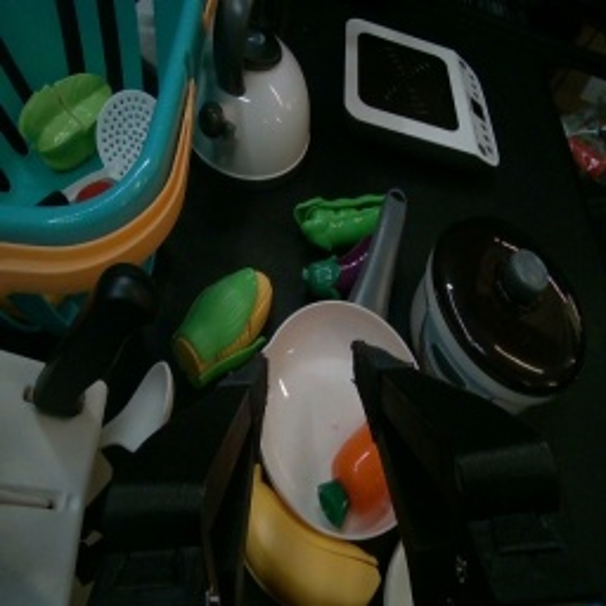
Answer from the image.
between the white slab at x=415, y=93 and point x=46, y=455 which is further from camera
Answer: white slab at x=415, y=93
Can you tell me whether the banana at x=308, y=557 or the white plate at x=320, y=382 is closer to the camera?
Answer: banana
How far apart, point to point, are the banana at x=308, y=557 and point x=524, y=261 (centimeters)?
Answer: 18.2
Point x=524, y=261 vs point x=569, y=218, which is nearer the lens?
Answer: point x=524, y=261
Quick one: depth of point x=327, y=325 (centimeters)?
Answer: 25.1
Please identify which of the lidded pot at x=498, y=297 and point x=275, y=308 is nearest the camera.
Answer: lidded pot at x=498, y=297
